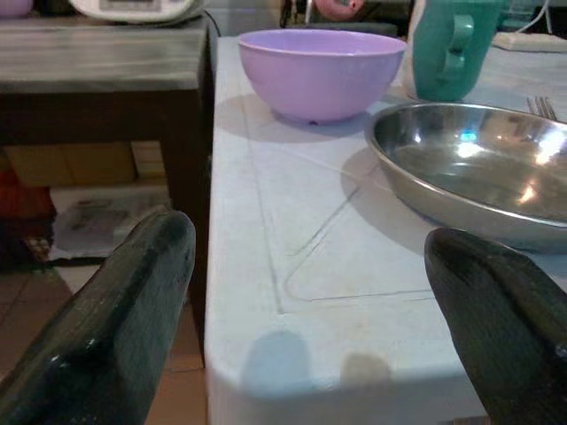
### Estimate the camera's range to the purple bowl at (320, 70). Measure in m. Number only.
0.252

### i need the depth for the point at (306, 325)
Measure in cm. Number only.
13.8

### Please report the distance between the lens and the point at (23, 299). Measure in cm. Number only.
102.1

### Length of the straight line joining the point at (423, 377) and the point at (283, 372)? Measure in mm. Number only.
50

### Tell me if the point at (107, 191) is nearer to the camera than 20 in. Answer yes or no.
No.

